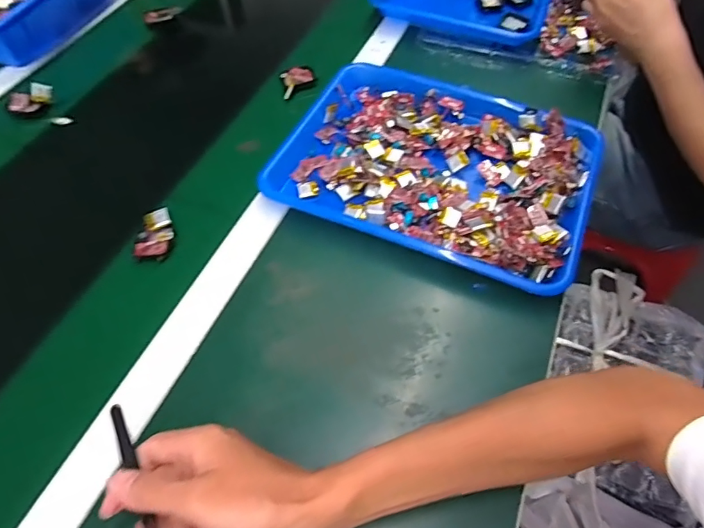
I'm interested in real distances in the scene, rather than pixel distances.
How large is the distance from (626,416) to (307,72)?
21.38 inches

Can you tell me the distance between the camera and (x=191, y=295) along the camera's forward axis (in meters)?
0.453

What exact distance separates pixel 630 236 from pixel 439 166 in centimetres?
42.8

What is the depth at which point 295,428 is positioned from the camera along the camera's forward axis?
1.268 feet

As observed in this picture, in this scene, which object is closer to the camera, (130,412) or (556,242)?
(130,412)

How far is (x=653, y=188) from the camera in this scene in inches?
27.09

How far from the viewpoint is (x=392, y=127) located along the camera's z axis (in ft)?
1.780

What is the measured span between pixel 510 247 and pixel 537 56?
36.4 cm

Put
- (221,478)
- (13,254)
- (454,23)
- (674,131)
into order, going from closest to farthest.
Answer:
1. (221,478)
2. (674,131)
3. (454,23)
4. (13,254)

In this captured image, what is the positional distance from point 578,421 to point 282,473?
0.198 metres

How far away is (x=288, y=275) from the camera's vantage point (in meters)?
0.460

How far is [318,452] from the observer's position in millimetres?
377

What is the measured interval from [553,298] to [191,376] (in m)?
0.333

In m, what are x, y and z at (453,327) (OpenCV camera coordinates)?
(0.094, 0.059, 0.422)

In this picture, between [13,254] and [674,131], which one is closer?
[674,131]

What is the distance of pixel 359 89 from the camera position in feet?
1.953

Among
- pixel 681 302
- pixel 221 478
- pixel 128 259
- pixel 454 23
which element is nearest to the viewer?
pixel 221 478

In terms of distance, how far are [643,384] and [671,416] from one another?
0.084ft

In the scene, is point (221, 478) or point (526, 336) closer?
point (221, 478)

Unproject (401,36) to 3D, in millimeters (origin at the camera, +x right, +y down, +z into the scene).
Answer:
(73, -332, 674)

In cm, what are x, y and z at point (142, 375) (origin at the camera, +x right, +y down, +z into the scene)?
(-17.8, 9.6, 41.1)

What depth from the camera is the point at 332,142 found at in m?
0.544

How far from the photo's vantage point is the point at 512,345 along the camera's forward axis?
0.413 metres
